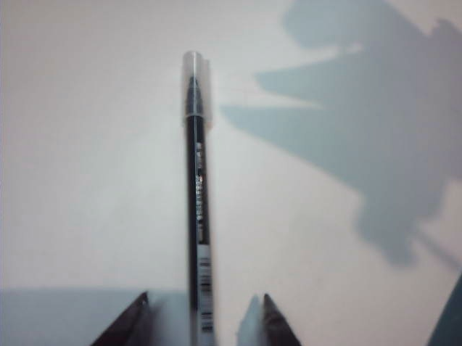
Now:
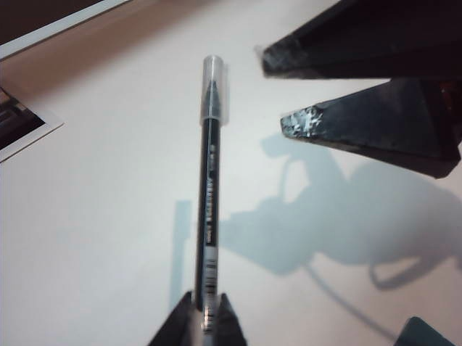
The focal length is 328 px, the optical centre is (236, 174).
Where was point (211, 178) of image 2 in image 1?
moved
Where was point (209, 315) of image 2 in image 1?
moved
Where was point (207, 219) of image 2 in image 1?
moved
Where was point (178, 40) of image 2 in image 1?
out of view
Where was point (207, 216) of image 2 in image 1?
moved
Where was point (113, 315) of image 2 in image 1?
out of view
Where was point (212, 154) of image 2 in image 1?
moved
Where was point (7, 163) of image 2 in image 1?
out of view
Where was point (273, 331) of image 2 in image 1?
[246, 254]
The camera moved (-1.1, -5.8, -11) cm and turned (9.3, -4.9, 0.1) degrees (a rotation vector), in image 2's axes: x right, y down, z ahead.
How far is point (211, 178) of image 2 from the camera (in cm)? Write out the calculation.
Same point in image 1: it moved, so can't triangulate
Estimated depth ≈ 12.3 cm
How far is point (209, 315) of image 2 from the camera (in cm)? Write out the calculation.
Same point in image 1: it moved, so can't triangulate
Estimated depth ≈ 10.2 cm
